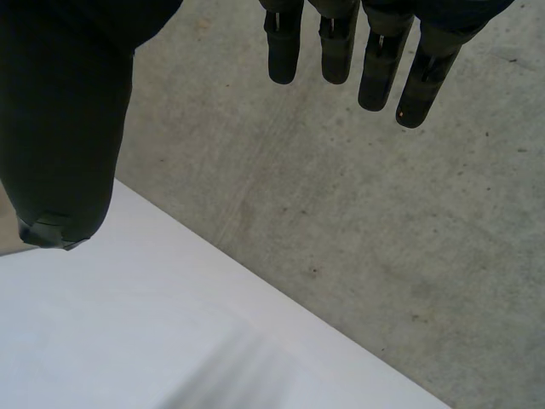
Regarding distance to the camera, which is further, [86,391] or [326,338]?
[326,338]

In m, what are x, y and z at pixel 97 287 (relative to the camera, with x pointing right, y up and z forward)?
(-0.219, -0.109, 0.424)

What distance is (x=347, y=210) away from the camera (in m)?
0.64

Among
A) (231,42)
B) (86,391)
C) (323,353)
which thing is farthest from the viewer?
(231,42)

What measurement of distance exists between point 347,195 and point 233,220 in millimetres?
244

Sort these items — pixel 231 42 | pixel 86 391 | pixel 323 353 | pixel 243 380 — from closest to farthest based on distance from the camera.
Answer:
pixel 86 391 → pixel 243 380 → pixel 323 353 → pixel 231 42

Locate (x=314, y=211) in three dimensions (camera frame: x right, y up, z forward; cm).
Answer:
(8.9, -2.0, 66.3)

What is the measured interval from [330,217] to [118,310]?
1.324ft

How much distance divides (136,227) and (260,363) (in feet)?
1.13

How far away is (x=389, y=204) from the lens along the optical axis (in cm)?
61.6

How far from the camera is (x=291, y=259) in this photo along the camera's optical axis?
684 millimetres

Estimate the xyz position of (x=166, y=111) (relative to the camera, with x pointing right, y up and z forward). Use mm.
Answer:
(-233, 205, 758)

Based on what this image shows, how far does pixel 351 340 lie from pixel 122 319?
0.44 meters

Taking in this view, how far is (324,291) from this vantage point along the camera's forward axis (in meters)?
0.67

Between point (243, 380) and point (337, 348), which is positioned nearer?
point (243, 380)

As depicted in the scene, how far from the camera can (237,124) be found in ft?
2.31

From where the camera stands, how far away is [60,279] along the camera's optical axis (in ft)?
1.33

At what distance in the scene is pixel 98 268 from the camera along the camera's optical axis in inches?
18.14

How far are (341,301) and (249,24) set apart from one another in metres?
0.59

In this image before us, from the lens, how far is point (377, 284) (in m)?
0.63

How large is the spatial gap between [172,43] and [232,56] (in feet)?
0.51

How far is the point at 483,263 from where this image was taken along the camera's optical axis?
22.54 inches

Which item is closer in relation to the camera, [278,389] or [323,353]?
[278,389]
